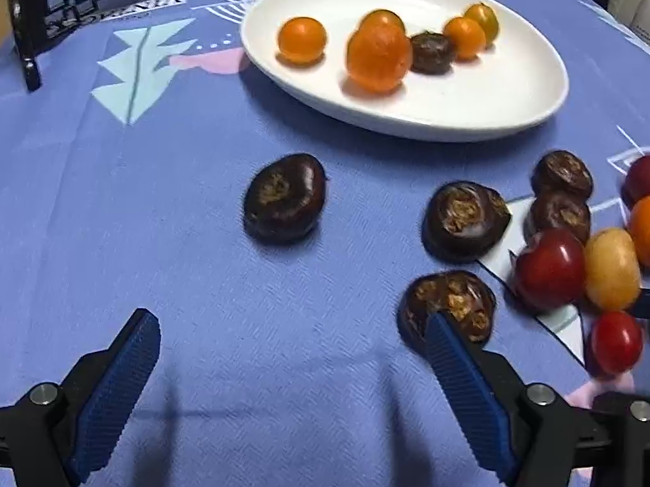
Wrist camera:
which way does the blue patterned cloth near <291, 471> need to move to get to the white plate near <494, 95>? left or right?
Right
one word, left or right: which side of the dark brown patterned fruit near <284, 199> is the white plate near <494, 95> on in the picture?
Right
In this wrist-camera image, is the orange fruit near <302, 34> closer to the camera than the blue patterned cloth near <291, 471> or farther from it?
Farther
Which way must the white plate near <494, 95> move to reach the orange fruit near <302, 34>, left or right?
Left
